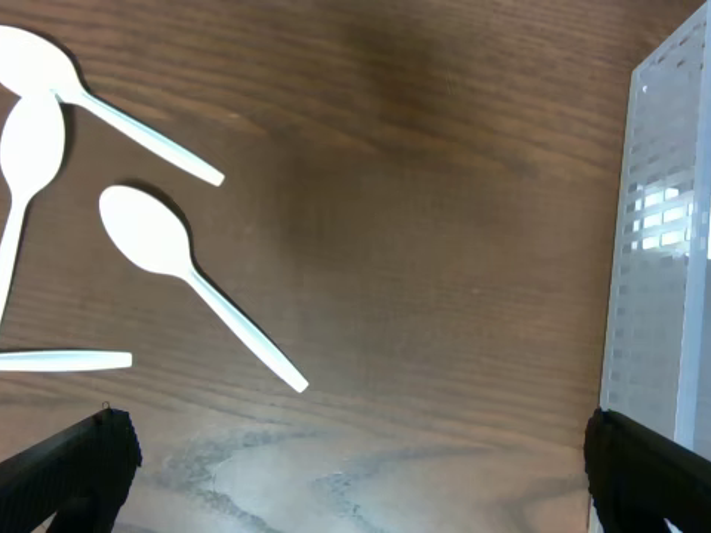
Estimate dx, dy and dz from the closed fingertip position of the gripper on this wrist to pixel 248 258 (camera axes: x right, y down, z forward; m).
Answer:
(-0.067, -0.039, 0.208)

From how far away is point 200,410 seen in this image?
29.2 centimetres

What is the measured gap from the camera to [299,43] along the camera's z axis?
31.9 cm

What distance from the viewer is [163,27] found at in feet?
1.03

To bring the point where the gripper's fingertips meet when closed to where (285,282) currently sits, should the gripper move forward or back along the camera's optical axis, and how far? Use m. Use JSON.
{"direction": "forward", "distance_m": 0.208}

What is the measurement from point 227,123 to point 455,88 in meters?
0.15

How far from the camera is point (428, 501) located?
298mm

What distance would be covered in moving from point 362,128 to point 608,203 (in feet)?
0.57

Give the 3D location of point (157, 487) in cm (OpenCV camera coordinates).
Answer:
(-11.9, 13.3, 28.6)

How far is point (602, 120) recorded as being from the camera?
33.2cm

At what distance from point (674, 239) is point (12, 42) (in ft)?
1.33

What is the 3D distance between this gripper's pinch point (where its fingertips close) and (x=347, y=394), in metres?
0.21

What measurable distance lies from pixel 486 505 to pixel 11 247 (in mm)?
334

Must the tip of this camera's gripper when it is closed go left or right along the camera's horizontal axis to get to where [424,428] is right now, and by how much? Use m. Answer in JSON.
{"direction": "right", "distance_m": 0.044}

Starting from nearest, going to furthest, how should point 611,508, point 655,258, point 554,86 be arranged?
point 611,508 → point 655,258 → point 554,86

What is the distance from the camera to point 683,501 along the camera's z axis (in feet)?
0.22

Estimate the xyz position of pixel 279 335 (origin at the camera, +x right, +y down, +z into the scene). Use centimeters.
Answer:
(-4.8, 4.3, 30.0)

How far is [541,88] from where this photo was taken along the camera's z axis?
13.01 inches

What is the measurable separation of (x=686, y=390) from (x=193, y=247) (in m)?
0.28

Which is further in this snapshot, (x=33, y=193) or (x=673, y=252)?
(x=33, y=193)

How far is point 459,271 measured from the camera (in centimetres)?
31.3

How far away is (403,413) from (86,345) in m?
0.20

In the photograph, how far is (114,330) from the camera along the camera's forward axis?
292mm

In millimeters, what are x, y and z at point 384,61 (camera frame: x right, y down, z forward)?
(19, -138, 323)

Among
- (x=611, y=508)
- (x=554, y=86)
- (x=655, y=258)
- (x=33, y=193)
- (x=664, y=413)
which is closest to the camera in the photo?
(x=611, y=508)

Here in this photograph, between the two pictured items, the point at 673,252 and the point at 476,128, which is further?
the point at 476,128
